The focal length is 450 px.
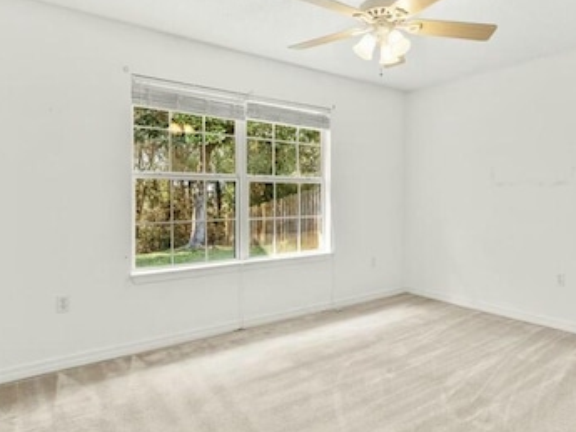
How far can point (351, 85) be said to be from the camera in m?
4.89

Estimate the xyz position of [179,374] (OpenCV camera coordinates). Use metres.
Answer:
(-0.70, 1.07, 3.26)

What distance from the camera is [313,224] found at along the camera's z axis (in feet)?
15.7

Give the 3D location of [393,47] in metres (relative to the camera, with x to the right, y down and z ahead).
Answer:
(0.66, -1.05, 2.67)

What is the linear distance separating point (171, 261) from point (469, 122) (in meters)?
3.26

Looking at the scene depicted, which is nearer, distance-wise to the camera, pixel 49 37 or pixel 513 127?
pixel 49 37

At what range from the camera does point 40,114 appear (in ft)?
11.1

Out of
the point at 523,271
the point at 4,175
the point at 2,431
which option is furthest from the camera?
the point at 523,271

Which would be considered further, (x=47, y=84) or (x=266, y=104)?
(x=266, y=104)

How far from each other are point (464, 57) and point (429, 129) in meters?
1.20

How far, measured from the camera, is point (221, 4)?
3143 mm

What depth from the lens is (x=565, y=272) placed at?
3679 mm

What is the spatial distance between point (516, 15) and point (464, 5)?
0.46 m

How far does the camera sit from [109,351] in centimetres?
363

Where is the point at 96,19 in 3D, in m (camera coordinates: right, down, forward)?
(-1.36, -1.46, 3.55)

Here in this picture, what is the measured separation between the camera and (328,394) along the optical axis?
2780mm

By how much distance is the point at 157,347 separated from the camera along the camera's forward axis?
3823 mm

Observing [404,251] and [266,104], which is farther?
[404,251]

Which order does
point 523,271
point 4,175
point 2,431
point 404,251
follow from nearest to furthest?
1. point 2,431
2. point 4,175
3. point 523,271
4. point 404,251

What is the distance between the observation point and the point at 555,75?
12.1ft

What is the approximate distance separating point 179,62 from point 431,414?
10.7 feet

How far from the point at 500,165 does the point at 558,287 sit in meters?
1.31

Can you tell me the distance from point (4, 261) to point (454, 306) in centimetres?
394
